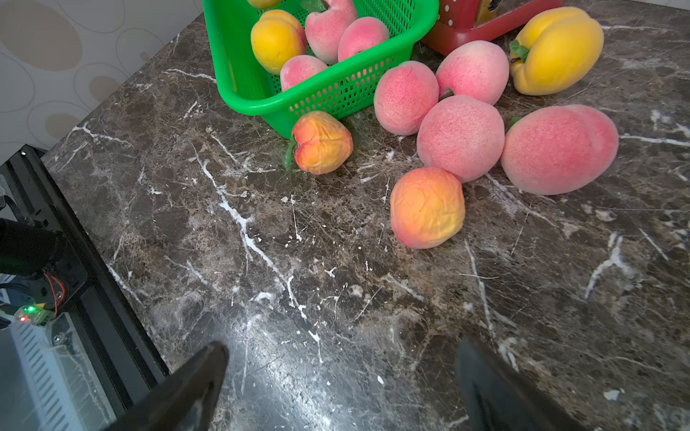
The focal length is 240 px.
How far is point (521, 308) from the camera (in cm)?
22.4
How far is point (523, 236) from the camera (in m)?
0.247
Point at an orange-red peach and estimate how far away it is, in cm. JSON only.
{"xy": [561, 144], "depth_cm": 20.1}
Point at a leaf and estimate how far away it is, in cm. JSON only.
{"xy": [518, 50], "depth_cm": 27.1}
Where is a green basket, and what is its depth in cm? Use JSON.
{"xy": [339, 92], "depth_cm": 29.1}
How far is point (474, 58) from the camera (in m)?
0.257
